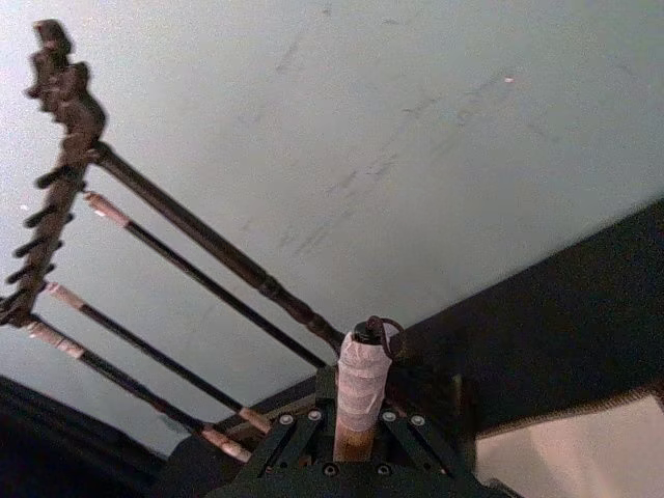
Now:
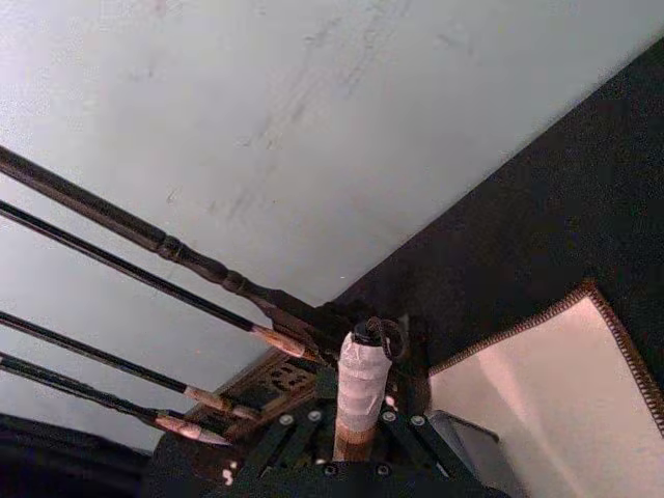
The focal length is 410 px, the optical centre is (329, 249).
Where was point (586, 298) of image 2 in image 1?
[651, 396]
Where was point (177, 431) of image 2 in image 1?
[220, 446]
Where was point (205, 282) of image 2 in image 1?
[260, 306]
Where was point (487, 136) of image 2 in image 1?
[558, 217]
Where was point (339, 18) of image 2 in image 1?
[439, 97]
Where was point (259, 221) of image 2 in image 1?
[325, 260]
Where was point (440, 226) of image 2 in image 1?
[498, 293]
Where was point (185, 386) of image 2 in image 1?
[241, 406]
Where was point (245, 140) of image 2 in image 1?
[328, 187]
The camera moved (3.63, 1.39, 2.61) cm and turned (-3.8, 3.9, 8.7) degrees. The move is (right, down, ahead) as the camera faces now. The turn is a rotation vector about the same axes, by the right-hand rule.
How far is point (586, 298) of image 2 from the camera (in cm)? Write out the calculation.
In image 1: (651, 396)
Lens distortion: small
Corrected for the turn = (651, 396) rotated by (3.8, -3.9, -8.7) degrees = (618, 315)
Disparity in x = 618 - 586 = 32 px
Pixels from centre = 618 - 329 = 289 px
Depth = (focal length · move right - pixels from centre · move ahead) / disparity = (410 · 3.63 - 289 · 2.61) / 32 = (1488.3 - 754.29) / 32 = 734.01 / 32 = 22.9 cm
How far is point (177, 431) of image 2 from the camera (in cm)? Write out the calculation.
In image 1: (220, 446)
Lens distortion: small
Corrected for the turn = (220, 446) rotated by (3.8, -3.9, -8.7) degrees = (222, 433)
Disparity in x = 222 - 177 = 45 px
Pixels from centre = 222 - 329 = -107 px
Depth = (focal length · move right - pixels from centre · move ahead) / disparity = (410 · 3.63 - (-107) · 2.61) / 45 = (1488.3 - (-279.27)) / 45 = 1767.57 / 45 = 39.3 cm
